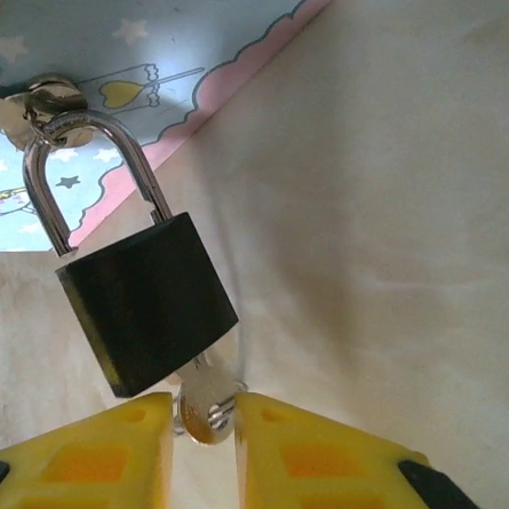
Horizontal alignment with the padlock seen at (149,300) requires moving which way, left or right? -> left
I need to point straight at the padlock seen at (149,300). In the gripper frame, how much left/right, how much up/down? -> 0.4 inches left, then 0.9 inches up
